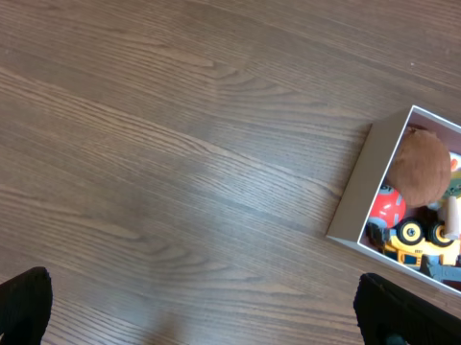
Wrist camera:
my fingertips and the brown plush at (419,172), less than 63 cm apart?
yes
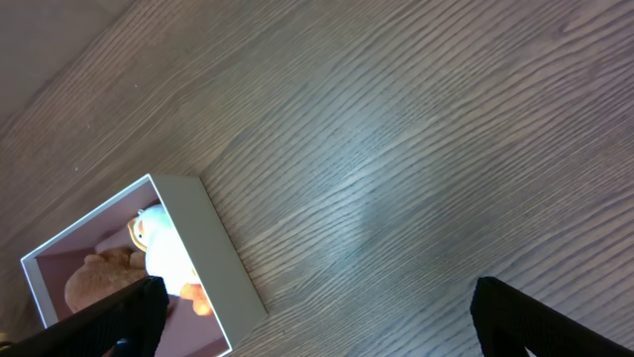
my fingertips and the brown plush at (111,269), less than 20 cm apart?
no
